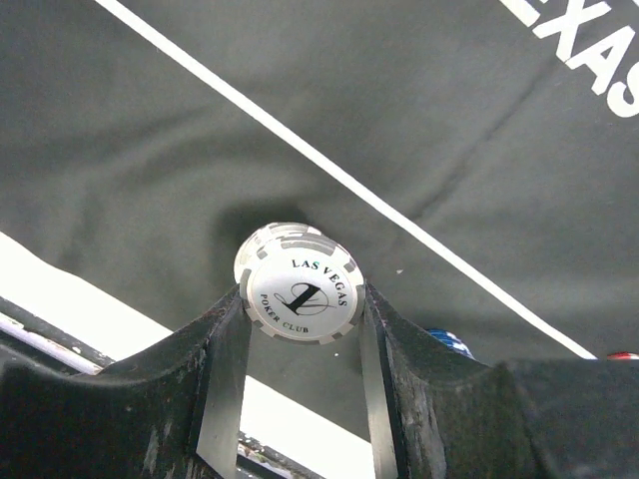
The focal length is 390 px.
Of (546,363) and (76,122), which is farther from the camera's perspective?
(76,122)

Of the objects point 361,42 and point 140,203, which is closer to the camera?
point 361,42

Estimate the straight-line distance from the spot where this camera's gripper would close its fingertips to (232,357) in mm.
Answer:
45

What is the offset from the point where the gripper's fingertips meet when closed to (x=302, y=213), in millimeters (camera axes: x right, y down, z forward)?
(-4, -33, 38)

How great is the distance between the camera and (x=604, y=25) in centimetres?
15.6

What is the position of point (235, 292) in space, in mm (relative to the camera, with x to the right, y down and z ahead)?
(-30, 17, 133)

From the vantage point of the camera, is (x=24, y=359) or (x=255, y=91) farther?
(x=24, y=359)

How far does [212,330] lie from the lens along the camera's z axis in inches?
3.89

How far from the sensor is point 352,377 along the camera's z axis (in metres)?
0.224

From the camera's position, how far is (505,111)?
169 millimetres

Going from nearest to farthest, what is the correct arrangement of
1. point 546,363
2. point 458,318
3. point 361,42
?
point 546,363
point 361,42
point 458,318

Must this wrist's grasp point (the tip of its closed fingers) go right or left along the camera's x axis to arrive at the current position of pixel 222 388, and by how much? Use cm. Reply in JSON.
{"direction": "left", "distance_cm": 1.9}

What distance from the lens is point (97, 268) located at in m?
0.199

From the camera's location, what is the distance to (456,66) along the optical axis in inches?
6.39

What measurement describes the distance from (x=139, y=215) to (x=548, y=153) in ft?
0.632

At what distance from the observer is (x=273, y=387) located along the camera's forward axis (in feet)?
0.744

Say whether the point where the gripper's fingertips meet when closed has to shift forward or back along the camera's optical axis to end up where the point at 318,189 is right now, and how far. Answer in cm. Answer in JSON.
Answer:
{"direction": "forward", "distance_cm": 3.3}

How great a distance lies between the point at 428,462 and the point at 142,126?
0.558 ft

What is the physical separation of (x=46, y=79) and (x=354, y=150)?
13.6cm

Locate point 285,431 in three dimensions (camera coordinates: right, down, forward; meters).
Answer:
(-0.023, 0.117, 0.241)

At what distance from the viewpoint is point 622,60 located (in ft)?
0.527

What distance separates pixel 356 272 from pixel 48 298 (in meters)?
0.178

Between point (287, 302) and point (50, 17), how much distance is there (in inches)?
5.94

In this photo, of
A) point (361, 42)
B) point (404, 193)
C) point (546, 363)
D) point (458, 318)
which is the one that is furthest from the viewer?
point (458, 318)

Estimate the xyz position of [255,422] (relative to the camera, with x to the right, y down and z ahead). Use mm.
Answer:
(-41, 111, 238)

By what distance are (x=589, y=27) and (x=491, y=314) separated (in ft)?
0.447

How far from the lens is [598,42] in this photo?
0.158 m
